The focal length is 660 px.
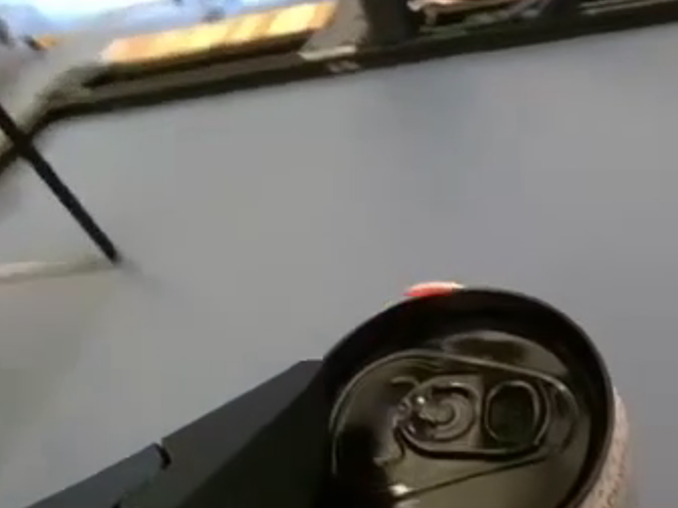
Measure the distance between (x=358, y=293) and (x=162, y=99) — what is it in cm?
34.7

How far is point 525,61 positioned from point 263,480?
465 millimetres

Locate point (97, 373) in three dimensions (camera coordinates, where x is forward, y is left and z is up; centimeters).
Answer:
(37.0, 12.5, -6.4)

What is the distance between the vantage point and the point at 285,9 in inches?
26.23

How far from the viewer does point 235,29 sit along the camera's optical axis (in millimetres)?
660

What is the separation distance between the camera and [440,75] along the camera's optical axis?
0.507 m

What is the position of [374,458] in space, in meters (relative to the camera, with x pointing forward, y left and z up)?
(0.100, -0.006, -0.032)

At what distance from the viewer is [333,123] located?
0.499 m

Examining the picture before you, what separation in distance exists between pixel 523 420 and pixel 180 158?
1.531ft

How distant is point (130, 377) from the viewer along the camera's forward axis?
0.359 metres

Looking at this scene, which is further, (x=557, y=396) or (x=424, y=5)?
(x=424, y=5)

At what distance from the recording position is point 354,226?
39.8 centimetres

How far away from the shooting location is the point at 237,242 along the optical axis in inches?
16.58

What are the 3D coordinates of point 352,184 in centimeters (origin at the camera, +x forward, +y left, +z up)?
(43.2, -1.0, 4.5)

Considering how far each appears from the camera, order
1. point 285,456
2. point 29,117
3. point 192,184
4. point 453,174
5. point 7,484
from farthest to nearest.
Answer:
point 29,117
point 192,184
point 453,174
point 7,484
point 285,456

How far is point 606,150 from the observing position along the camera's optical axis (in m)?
0.379

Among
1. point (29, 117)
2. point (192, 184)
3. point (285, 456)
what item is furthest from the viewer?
point (29, 117)

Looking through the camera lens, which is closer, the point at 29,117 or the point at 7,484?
the point at 7,484

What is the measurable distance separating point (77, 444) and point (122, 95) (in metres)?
0.381

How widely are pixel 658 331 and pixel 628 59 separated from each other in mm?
255

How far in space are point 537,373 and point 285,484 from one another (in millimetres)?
41

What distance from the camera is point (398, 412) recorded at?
0.104 m
